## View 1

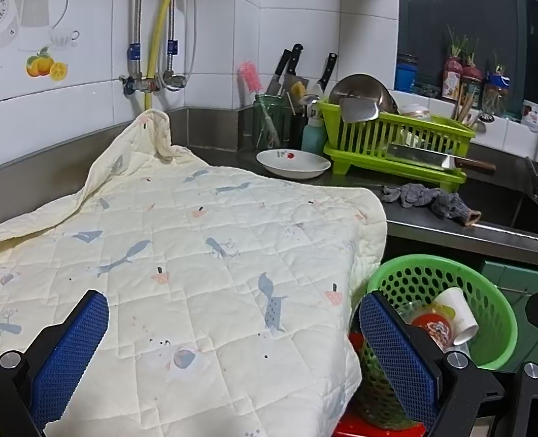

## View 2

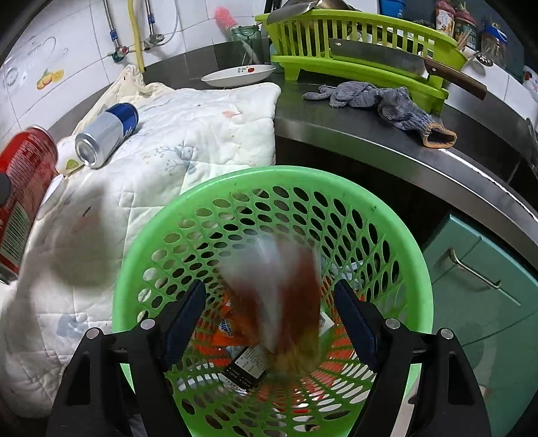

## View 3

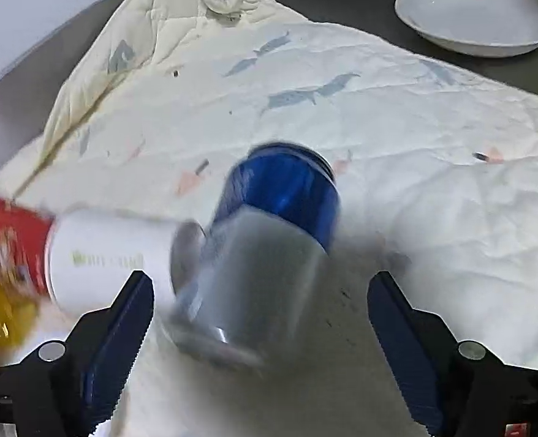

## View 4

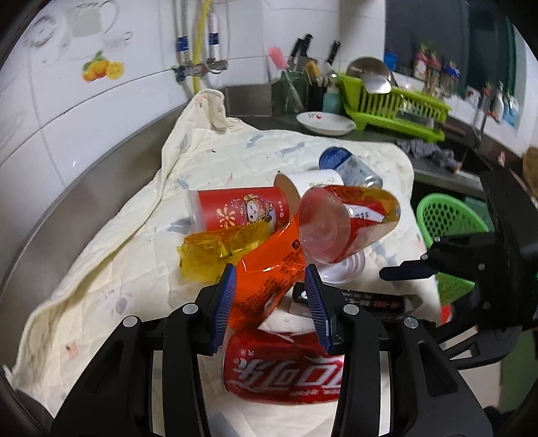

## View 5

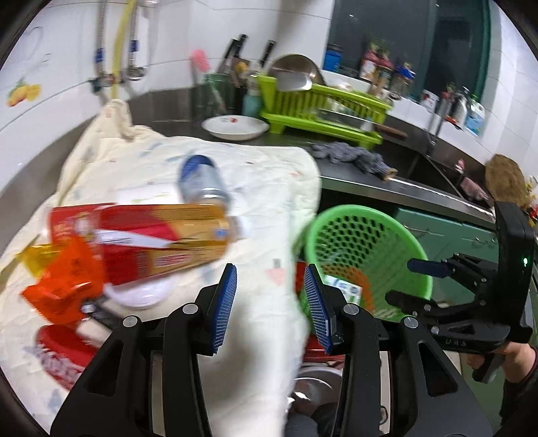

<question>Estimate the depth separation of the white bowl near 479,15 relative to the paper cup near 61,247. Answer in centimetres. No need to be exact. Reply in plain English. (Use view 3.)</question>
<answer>How much farther the white bowl near 479,15 is than the paper cup near 61,247 from the camera: 13 cm.</answer>
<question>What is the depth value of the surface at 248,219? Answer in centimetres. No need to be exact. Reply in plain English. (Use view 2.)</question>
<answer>From the lens, the surface at 248,219 is about 27 cm away.</answer>
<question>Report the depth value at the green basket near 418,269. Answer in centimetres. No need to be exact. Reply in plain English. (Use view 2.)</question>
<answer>The range from the camera to the green basket near 418,269 is 13 cm.</answer>
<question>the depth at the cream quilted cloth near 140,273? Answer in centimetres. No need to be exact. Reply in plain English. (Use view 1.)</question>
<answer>Measured from the camera, the cream quilted cloth near 140,273 is 36 cm away.</answer>
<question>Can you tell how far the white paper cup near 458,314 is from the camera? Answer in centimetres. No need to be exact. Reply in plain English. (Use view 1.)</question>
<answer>The image puts the white paper cup near 458,314 at a depth of 44 cm.</answer>
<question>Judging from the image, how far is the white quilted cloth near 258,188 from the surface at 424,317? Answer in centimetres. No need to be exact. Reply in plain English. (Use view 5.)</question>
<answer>The 3D distance between the white quilted cloth near 258,188 and the surface at 424,317 comes to 31 cm.</answer>
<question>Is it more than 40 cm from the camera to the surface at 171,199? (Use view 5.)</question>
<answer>No</answer>
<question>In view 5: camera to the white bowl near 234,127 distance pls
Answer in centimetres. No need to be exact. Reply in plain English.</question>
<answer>The white bowl near 234,127 appears at a camera distance of 59 cm.</answer>
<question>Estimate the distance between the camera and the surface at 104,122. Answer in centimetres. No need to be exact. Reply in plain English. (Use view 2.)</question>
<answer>Judging by eye, the surface at 104,122 is 20 cm from the camera.</answer>
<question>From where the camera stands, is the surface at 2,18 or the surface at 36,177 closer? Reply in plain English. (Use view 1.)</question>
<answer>Between the surface at 2,18 and the surface at 36,177, the one that comes first in depth is the surface at 2,18.</answer>
